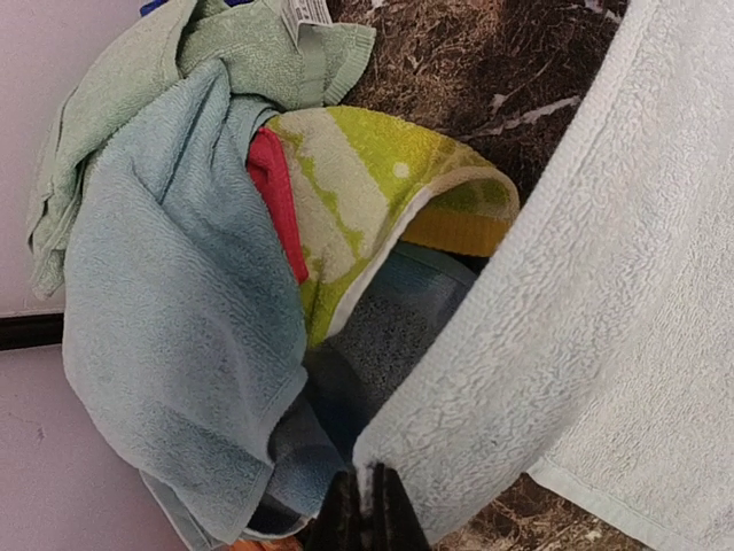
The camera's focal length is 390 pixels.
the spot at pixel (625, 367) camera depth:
0.13 m
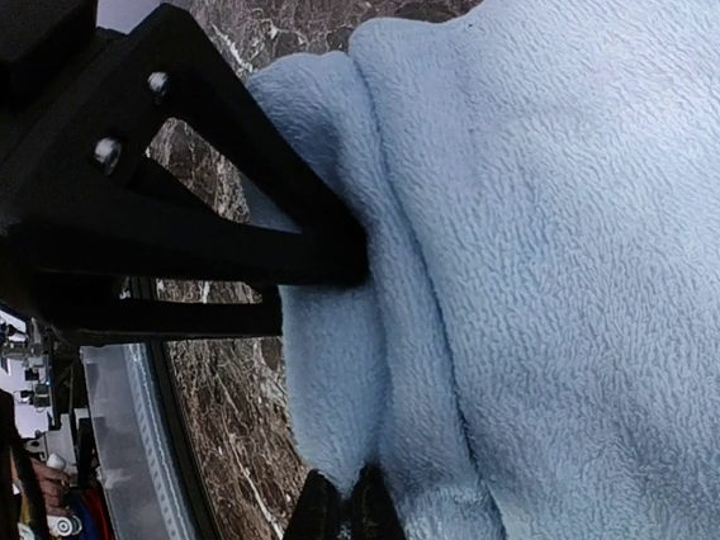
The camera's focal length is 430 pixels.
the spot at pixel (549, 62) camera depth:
0.08 m
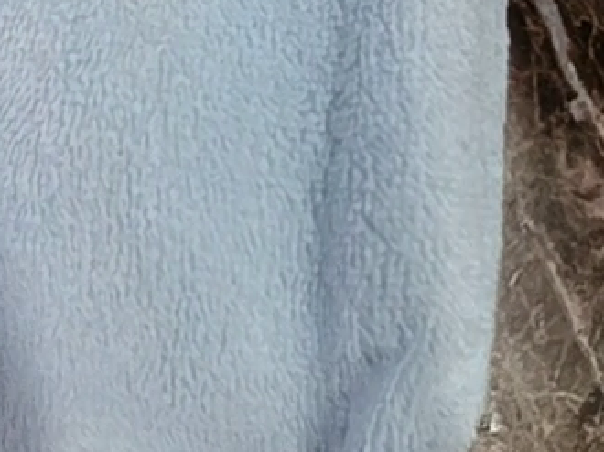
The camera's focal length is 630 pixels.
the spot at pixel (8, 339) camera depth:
0.09 m
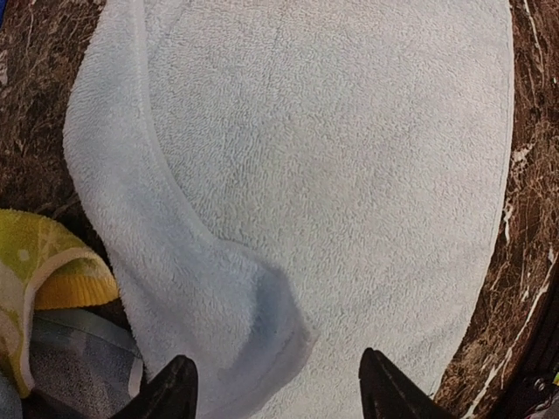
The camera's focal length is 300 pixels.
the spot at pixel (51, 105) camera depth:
0.14 m
